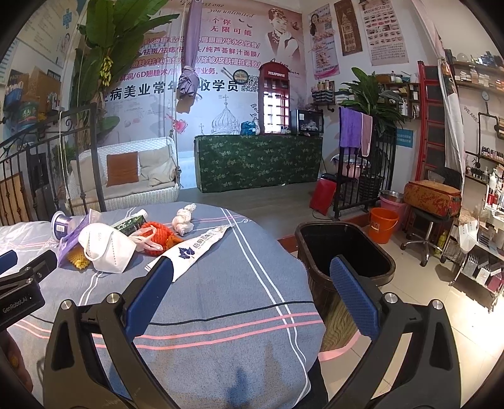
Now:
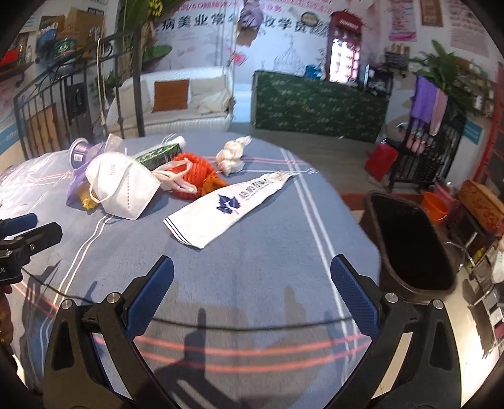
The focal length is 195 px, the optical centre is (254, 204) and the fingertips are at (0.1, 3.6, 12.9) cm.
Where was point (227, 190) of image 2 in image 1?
[183, 244]
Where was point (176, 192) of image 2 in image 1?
[148, 251]
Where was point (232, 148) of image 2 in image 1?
[183, 215]
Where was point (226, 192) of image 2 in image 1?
[183, 245]
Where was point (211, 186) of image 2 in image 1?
[172, 243]
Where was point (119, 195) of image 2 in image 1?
[107, 255]
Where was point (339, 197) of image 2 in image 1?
[268, 235]
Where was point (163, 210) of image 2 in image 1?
[140, 264]
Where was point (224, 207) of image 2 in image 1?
[184, 254]
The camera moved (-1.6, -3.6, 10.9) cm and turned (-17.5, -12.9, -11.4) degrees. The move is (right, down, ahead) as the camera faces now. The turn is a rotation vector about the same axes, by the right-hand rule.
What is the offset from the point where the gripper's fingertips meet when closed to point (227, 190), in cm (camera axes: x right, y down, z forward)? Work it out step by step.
Same point in image 1: (183, 244)
Lens distortion: too large to triangulate
Depth ≈ 26.0 cm
Right of the camera = (x - centre x) · depth / focal length = (227 - 254) · 26.0 / 195 = -3.6 cm
Down from the camera = (y - centre y) · depth / focal length = (190 - 204) · 26.0 / 195 = -1.9 cm
Offset = (right, down, depth) - fingertips = (-3.6, -1.9, 26.0) - (0.1, 3.6, 12.9) = (-3.7, -5.5, 13.1) cm
Would the fingertips close on that exact spot? no
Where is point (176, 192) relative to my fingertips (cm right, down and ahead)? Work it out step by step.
Same point in image 1: (148, 251)
Lens distortion: too large to triangulate
Depth ≈ 27.6 cm
Right of the camera ≈ -11.6 cm
Down from the camera ≈ -1.9 cm
Offset = (right, down, depth) - fingertips = (-11.6, -1.9, 27.6) - (0.1, 3.6, 12.9) = (-11.7, -5.5, 14.7) cm
Would the fingertips close on that exact spot? no
